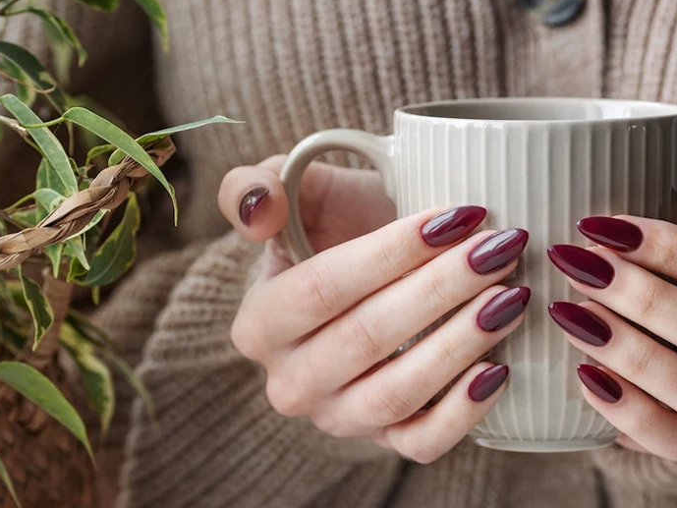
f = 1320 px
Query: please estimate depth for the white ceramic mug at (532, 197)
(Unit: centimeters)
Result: 37.3 cm.
